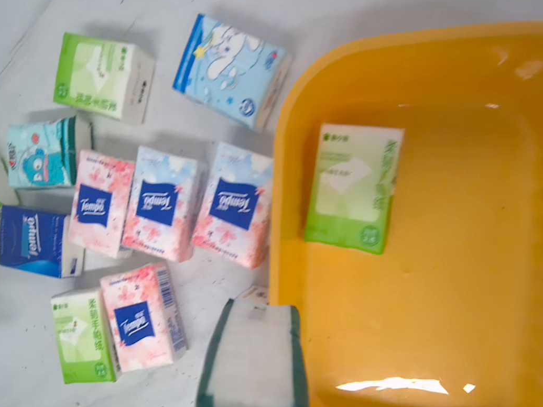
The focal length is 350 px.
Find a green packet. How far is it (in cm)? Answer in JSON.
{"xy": [358, 150], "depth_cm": 21.8}
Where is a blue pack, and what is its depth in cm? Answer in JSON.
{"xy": [232, 69], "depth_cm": 24.6}
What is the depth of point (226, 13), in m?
0.274
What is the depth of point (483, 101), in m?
0.222
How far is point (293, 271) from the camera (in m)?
0.236
